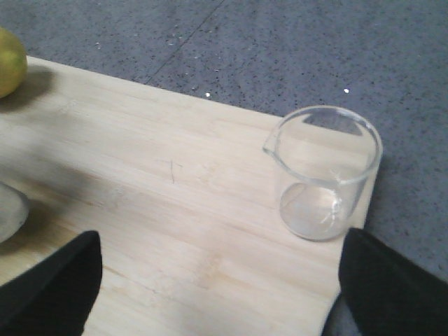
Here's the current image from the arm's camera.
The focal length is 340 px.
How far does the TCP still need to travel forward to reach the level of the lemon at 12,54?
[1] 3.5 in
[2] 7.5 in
2
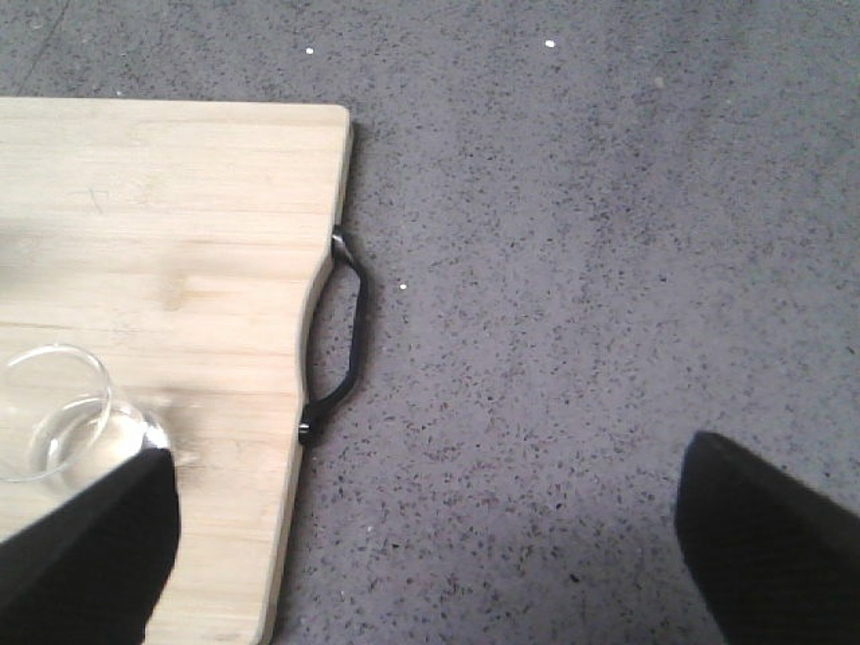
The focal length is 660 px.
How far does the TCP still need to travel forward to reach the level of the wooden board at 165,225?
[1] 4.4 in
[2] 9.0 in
2
